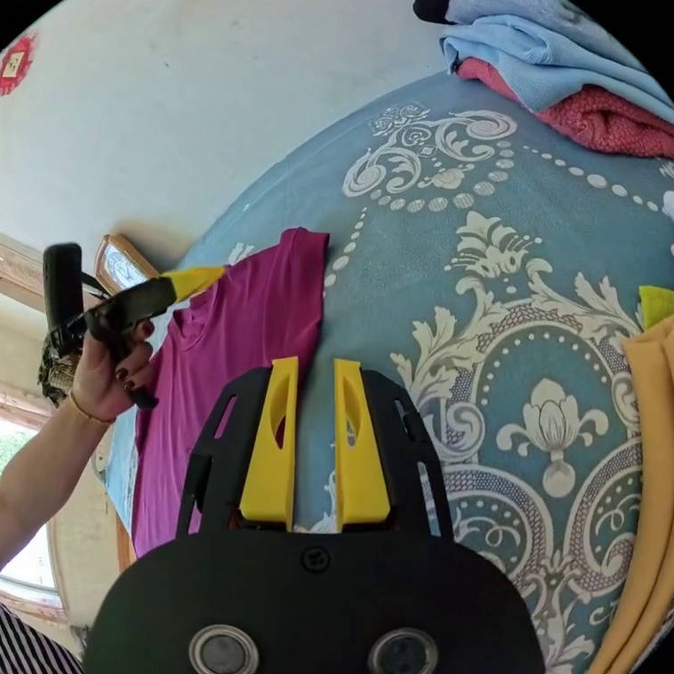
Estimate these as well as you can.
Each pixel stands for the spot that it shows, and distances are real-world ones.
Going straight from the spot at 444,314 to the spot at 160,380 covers 630 millimeters.
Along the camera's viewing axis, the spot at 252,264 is 380 millimeters out.
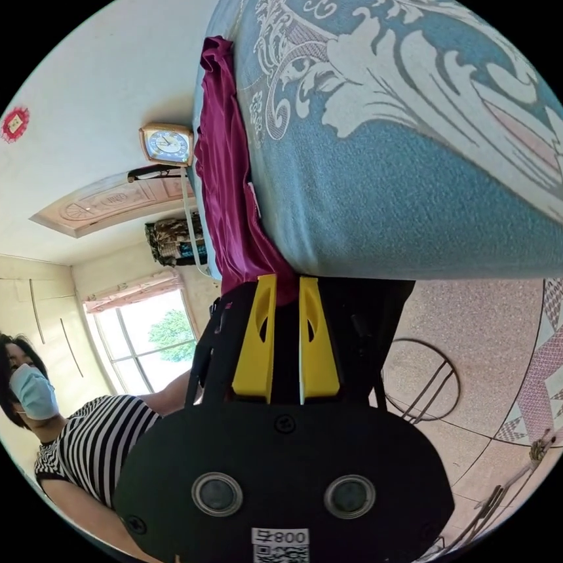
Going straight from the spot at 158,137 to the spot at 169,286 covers 2837 millimeters.
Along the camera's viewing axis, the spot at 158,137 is 781 millimeters out.
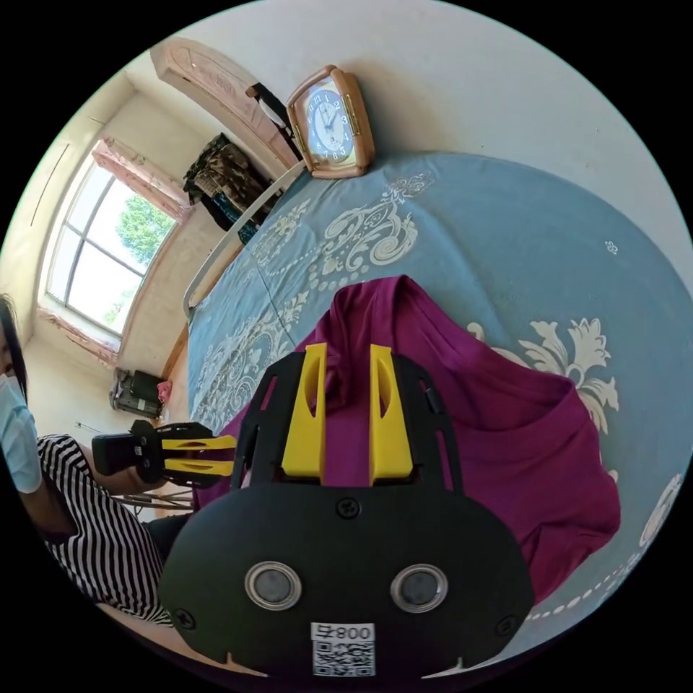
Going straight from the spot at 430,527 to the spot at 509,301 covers 228 millimeters.
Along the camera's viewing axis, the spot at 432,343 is 204 millimeters out.
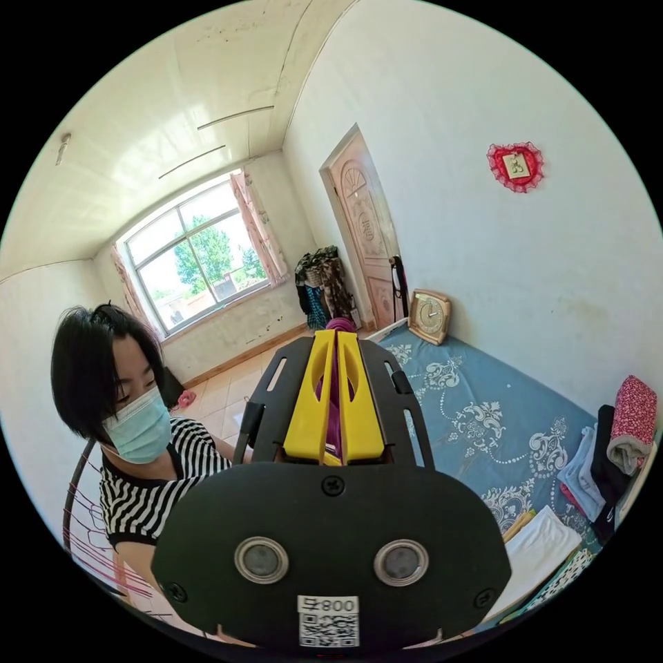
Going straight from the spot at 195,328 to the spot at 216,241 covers 1680 millimeters.
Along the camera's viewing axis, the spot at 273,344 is 3589 millimeters out.
